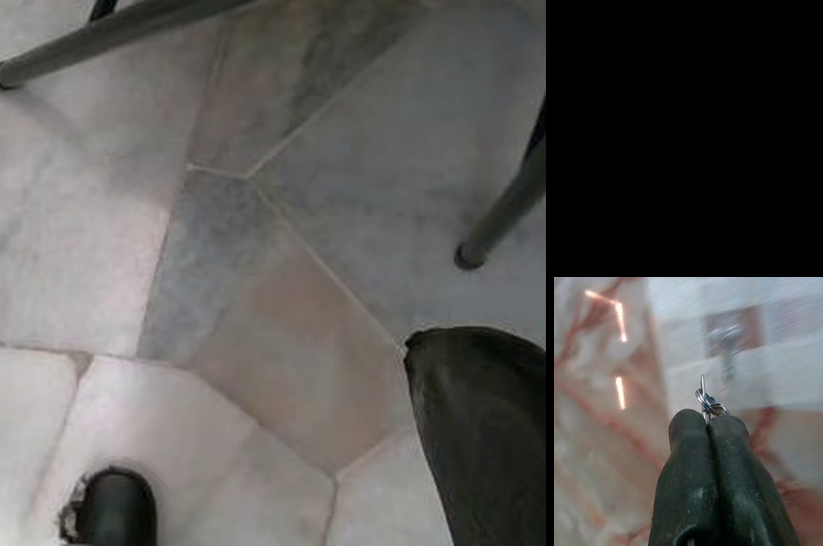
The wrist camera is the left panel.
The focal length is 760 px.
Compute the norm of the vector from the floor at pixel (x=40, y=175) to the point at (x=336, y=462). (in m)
That's roughly 0.36 m.
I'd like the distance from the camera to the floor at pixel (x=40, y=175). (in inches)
Estimated at 26 in.
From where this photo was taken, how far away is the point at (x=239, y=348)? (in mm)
The camera is 661 mm from the point at (x=239, y=348).
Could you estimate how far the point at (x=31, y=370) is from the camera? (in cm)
Around 63 cm.
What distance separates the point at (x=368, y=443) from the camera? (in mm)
Approximately 668 mm.
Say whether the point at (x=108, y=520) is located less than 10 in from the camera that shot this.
No
